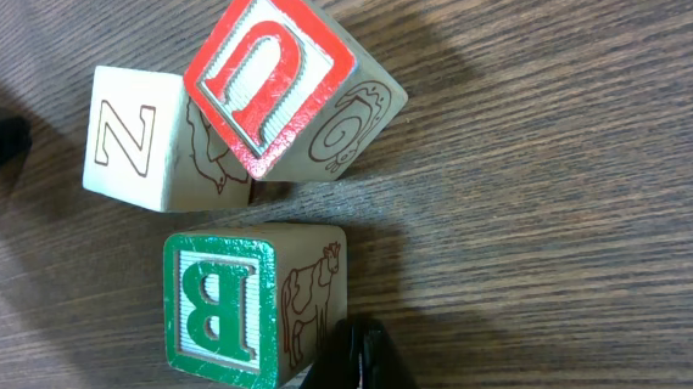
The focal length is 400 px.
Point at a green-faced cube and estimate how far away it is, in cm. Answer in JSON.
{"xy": [255, 278], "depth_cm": 7.5}
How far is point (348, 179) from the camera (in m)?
0.10
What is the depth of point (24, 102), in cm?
15.6
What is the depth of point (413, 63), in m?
0.09
